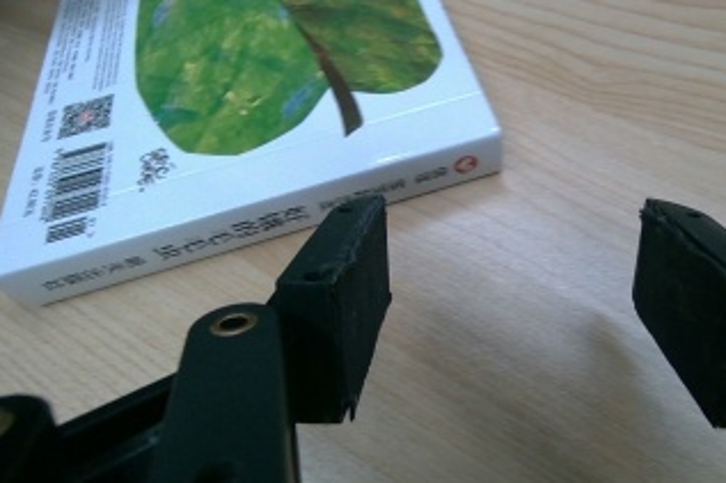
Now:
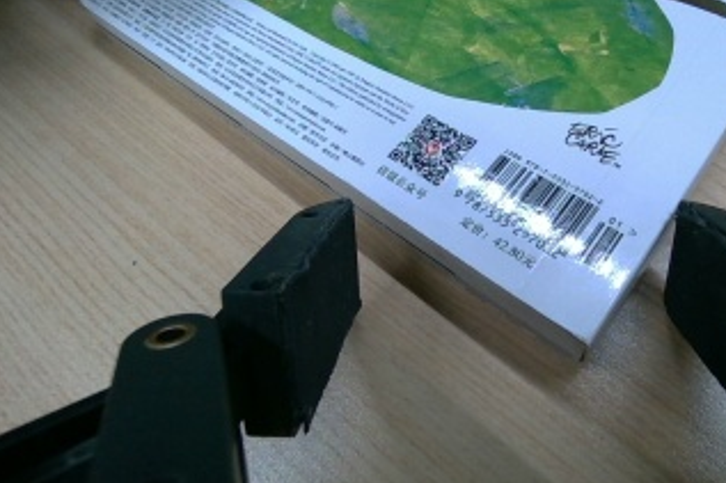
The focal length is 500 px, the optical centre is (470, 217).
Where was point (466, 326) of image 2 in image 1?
hidden
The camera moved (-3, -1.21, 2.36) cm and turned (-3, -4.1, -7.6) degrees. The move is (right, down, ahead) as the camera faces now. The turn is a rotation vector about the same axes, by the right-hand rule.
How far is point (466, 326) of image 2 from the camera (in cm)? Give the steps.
Match in image 1: hidden, so can't triangulate
Estimated depth ≈ 10.5 cm
